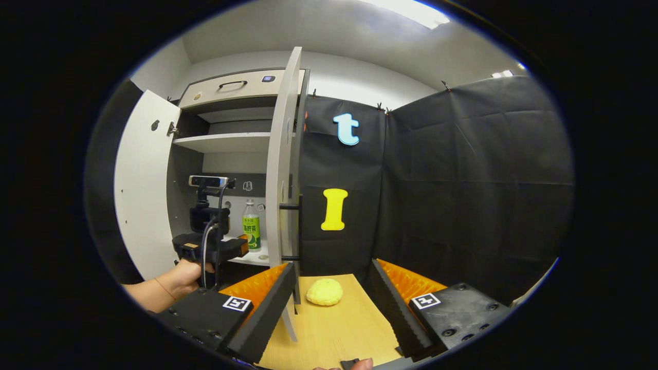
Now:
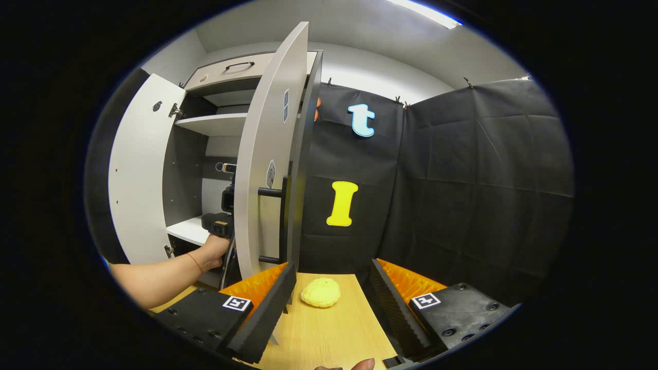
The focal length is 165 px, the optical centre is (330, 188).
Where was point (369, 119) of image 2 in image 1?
[353, 128]
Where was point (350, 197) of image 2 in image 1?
[341, 203]
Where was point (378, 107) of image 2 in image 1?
[361, 115]
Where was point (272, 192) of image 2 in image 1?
[291, 206]
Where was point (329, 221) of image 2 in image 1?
[323, 226]
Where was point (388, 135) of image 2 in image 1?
[372, 141]
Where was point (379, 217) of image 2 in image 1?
[370, 219]
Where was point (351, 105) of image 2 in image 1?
[336, 115]
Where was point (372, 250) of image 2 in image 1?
[367, 250]
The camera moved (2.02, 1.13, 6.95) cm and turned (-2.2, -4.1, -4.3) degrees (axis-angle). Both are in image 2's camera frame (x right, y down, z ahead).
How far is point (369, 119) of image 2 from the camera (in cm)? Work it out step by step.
Same point in image 1: (353, 128)
Lens distortion: too large to triangulate
Estimated depth ≈ 105.8 cm
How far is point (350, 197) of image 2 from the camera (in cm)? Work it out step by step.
Same point in image 1: (341, 203)
Lens distortion: small
With the camera's turn undone = (341, 203) rotated by (2.2, 4.1, 4.3) degrees = (352, 198)
Disparity in x = 352 − 350 = 2 px, too small to triangulate
Estimated depth ≈ 104.8 cm
